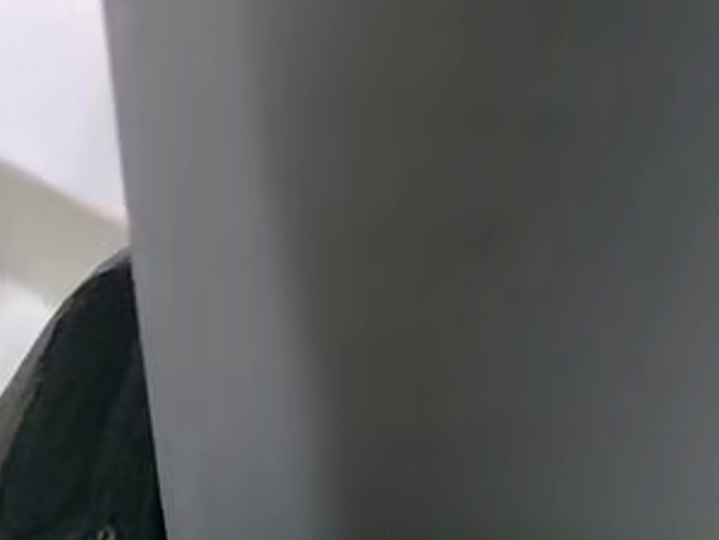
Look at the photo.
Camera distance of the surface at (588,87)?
about 4.9 cm
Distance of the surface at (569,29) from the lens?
about 4.7 cm
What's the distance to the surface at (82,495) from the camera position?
about 5.9 cm
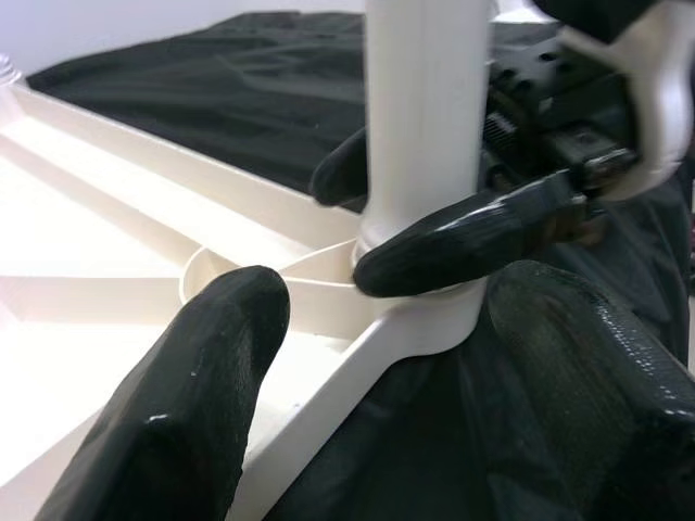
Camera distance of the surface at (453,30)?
about 11.4 cm
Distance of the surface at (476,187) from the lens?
about 15.0 cm
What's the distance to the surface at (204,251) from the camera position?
about 21.4 cm
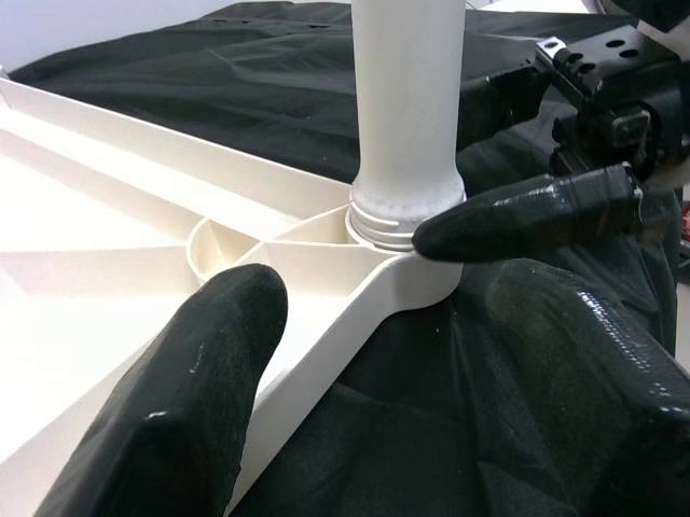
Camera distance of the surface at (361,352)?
about 16.8 cm
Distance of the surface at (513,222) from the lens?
about 13.8 cm
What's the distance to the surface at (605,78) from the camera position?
about 14.9 cm
